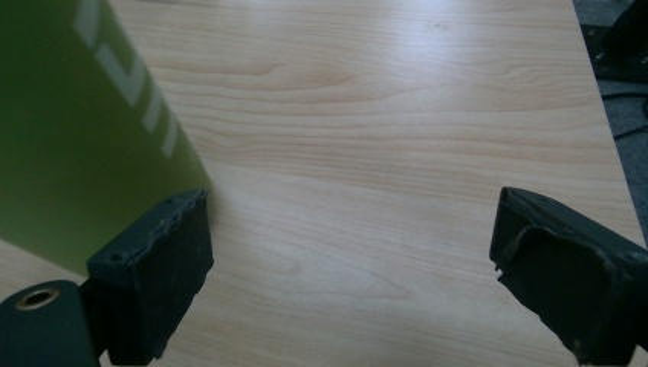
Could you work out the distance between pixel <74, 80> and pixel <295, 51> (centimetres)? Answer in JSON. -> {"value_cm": 16.7}
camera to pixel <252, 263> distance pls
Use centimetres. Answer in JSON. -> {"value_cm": 15.2}
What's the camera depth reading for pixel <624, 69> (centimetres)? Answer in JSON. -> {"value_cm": 113.6}
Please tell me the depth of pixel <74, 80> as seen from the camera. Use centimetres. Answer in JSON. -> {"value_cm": 8.4}
